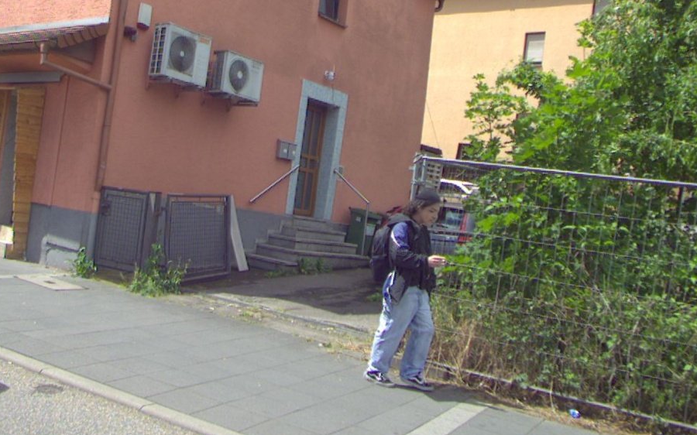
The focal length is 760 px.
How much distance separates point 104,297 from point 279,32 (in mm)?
6130

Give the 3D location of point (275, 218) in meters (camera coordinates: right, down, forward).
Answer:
(-1.31, 0.02, 13.43)

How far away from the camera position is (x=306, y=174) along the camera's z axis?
14.5 meters

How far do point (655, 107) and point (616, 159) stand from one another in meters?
0.82

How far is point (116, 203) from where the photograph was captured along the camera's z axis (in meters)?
10.5

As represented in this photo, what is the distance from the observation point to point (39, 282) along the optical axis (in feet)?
29.8

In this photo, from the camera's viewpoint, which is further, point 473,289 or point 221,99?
point 221,99

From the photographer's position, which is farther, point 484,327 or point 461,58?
point 461,58

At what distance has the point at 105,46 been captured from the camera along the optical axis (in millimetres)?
10111

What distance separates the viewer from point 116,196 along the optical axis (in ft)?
34.3

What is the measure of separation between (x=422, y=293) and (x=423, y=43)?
11.2m

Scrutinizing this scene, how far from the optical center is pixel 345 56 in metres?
14.7

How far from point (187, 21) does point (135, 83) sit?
4.58 ft

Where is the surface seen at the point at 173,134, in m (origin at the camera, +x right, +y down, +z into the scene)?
(-2.65, -1.21, 11.30)

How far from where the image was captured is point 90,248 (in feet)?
33.3

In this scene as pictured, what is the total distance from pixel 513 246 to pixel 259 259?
6052mm

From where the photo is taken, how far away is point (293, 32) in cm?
1340

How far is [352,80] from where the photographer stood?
1496 cm

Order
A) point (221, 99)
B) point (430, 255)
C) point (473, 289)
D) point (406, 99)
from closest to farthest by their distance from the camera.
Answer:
point (430, 255) → point (473, 289) → point (221, 99) → point (406, 99)

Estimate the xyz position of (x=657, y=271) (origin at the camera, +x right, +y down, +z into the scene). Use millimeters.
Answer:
(2940, 493, 8061)

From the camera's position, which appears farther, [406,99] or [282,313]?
[406,99]

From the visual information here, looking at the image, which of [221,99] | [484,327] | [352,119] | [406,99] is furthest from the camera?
[406,99]

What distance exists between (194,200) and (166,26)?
2.67m
